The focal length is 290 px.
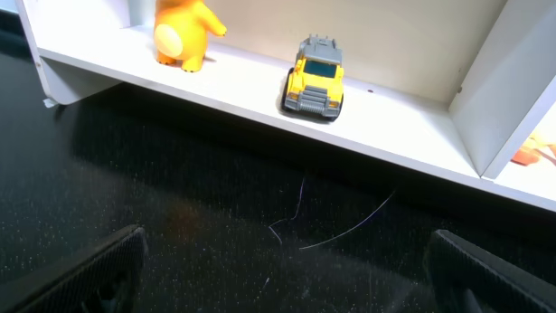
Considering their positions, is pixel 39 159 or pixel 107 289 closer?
pixel 107 289

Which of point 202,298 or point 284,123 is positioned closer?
point 202,298

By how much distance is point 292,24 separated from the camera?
445mm

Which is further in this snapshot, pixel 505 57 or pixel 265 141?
pixel 265 141

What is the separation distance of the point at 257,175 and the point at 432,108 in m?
0.260

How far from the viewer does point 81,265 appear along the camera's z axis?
70mm

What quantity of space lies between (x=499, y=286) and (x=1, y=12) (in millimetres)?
898

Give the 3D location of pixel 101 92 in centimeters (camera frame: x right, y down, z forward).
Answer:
(-29.5, -10.7, 47.8)

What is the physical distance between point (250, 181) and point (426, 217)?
0.217 m

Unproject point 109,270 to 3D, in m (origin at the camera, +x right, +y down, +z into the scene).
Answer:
(-0.046, 0.031, 0.077)

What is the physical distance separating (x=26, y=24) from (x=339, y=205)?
443 mm

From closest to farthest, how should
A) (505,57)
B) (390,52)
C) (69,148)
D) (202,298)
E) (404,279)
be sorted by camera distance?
(202,298), (404,279), (505,57), (69,148), (390,52)

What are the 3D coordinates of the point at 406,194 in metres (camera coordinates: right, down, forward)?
(0.168, 0.051, 0.389)

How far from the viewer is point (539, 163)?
325mm

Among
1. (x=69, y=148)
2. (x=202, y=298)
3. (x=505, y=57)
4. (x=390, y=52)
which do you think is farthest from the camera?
(x=390, y=52)

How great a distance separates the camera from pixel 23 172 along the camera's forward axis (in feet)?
1.000

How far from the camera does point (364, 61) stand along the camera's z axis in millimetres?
442

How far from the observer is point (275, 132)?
1.529ft

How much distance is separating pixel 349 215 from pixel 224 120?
0.245 meters

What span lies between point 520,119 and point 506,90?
0.051 meters

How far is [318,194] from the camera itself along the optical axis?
0.361 m

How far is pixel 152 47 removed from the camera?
42.8 cm

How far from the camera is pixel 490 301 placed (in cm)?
7.0
